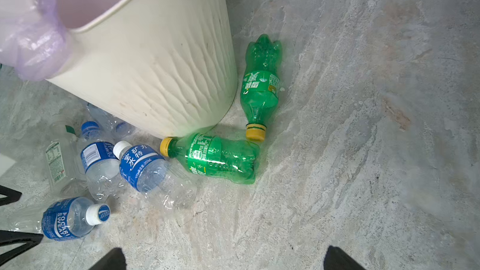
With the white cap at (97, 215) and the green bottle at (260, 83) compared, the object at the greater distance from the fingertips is the white cap.
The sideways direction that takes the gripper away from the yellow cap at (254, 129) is left.
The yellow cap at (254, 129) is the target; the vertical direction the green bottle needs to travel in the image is down.
